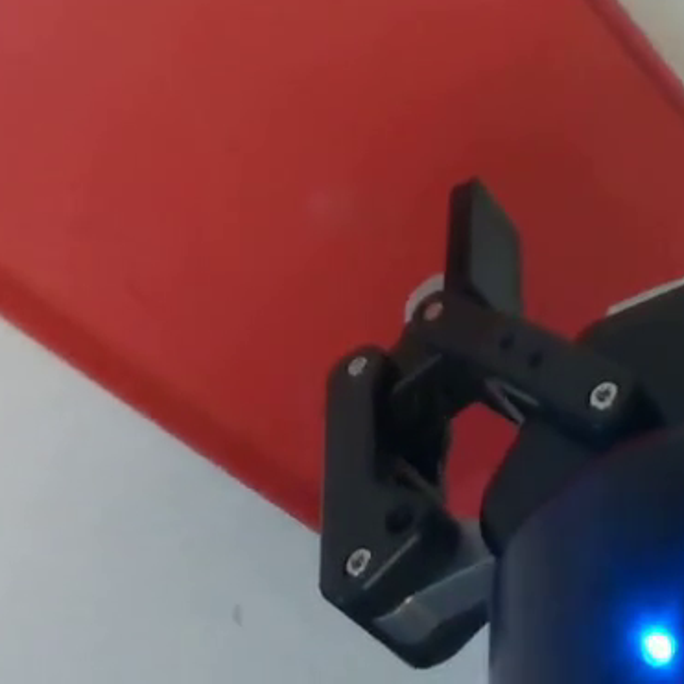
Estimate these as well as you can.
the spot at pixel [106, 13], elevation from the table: 0.0 inches.
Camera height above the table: 14.2 inches.
